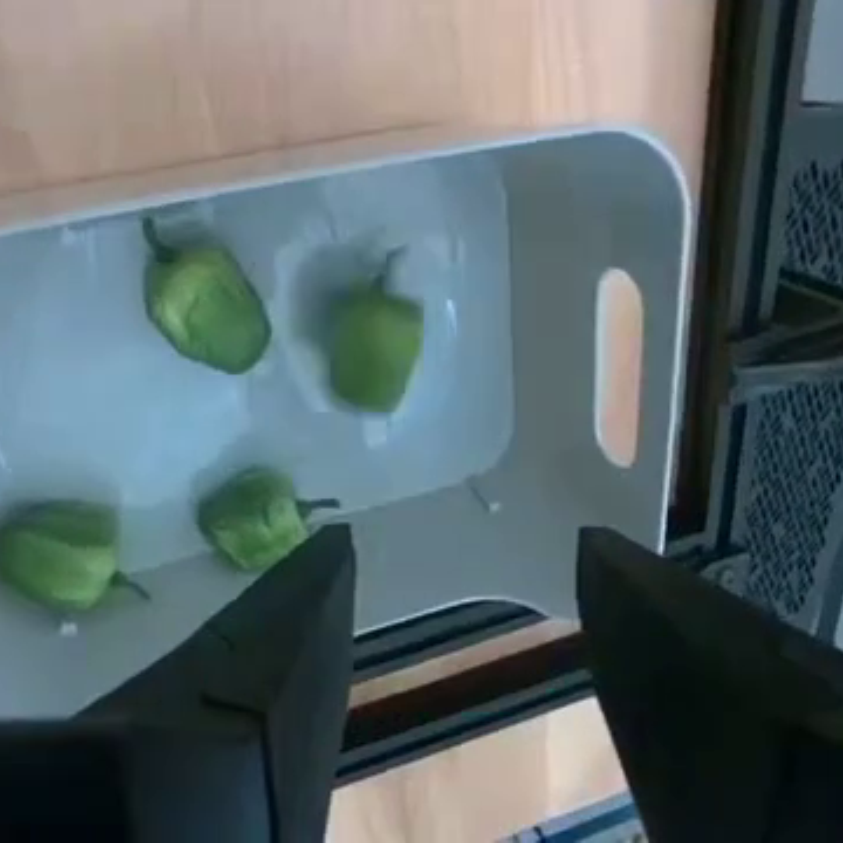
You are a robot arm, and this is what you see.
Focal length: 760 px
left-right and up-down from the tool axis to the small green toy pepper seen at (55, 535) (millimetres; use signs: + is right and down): [-108, 50]
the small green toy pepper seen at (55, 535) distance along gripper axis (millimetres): 99
